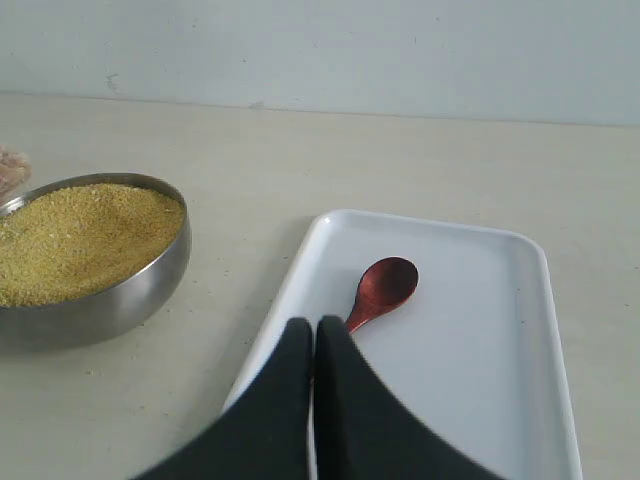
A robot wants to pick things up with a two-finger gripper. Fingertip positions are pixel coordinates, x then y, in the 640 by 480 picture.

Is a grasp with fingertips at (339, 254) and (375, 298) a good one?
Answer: No

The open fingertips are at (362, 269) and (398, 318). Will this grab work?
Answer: Yes

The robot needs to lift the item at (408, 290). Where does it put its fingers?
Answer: [[357, 268], [405, 321]]

